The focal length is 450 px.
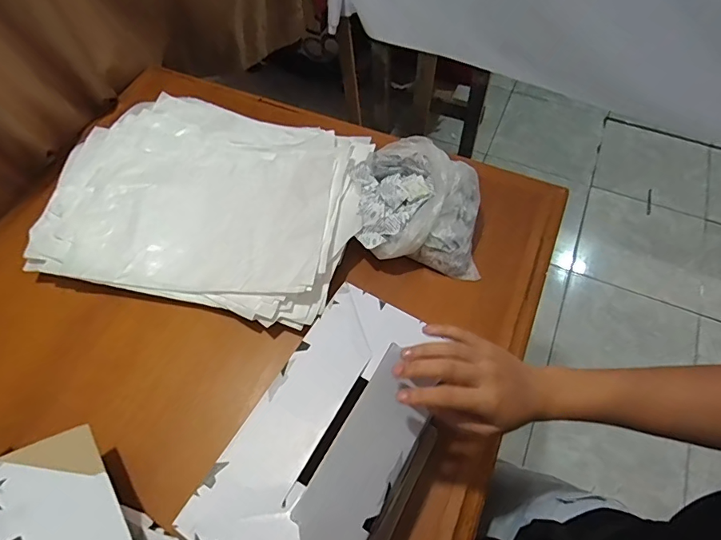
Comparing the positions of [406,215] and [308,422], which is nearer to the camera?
[308,422]

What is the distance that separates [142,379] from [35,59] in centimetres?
47.9

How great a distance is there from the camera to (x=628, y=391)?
37.6 centimetres

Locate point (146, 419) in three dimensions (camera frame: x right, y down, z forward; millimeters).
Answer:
(-258, 182, 550)

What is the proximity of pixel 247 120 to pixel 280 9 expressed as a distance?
366mm

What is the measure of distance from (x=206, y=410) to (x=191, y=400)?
0.082ft

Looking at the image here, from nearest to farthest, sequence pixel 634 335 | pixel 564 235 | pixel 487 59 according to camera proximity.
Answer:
pixel 487 59, pixel 634 335, pixel 564 235

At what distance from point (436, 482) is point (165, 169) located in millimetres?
555

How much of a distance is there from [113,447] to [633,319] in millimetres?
1424

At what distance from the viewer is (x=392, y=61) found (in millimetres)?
1445

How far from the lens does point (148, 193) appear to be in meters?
0.65

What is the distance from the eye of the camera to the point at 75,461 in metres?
0.44

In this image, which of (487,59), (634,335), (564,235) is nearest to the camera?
(487,59)

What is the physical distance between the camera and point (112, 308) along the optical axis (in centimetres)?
60.8

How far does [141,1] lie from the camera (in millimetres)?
772

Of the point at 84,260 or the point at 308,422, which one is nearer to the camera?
the point at 308,422

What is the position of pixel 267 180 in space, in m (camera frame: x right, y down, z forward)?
(-0.134, -0.128, 0.659)

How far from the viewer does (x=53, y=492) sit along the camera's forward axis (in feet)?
1.38

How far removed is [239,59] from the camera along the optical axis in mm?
985

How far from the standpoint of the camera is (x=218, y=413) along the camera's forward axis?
55.5cm

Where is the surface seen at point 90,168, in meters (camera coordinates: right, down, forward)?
(-0.389, -0.145, 0.666)

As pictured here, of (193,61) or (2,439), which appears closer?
(2,439)

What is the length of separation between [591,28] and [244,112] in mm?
592
